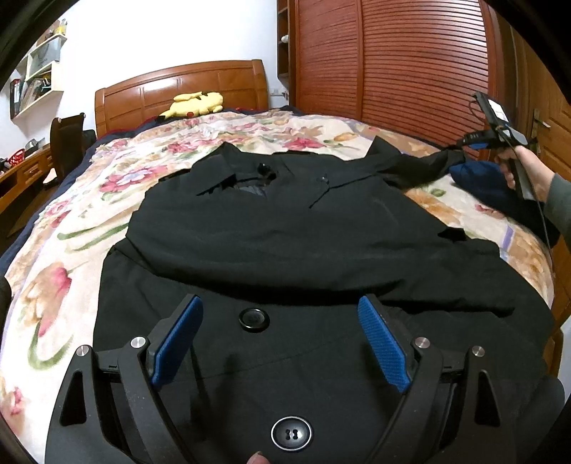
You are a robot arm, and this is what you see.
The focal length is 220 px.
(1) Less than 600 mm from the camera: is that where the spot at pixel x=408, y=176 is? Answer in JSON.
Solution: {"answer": true}
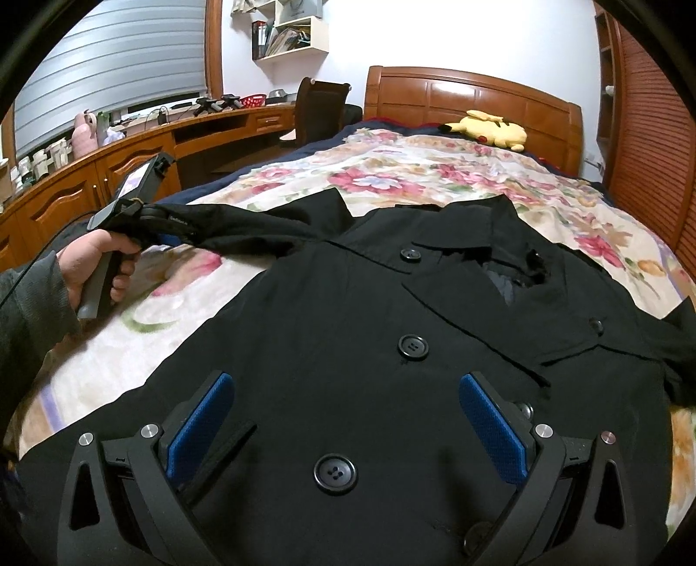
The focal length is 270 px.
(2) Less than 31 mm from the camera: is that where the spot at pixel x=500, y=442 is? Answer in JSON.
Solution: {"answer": false}
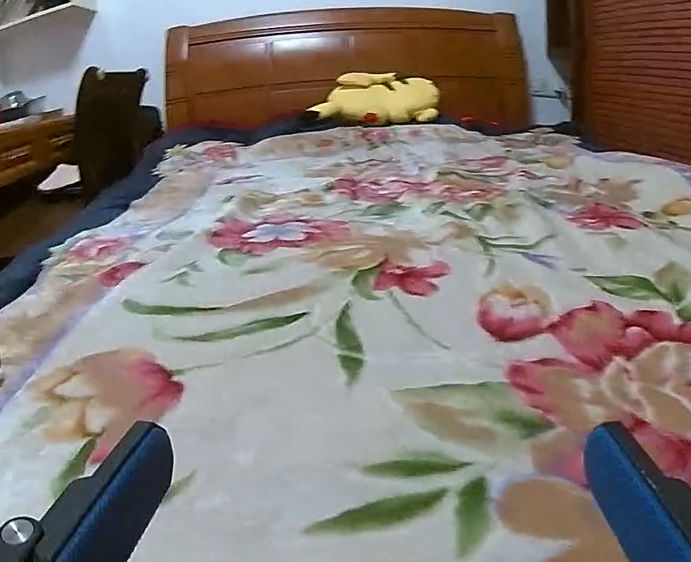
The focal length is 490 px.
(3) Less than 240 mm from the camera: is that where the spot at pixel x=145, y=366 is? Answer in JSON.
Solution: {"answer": false}
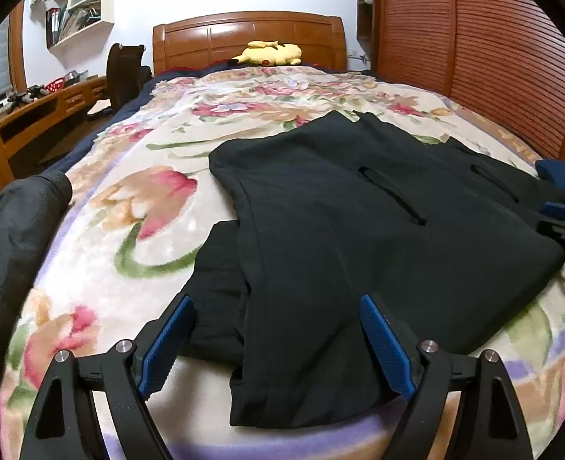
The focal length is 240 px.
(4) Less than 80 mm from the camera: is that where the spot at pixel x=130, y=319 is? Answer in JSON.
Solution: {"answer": false}
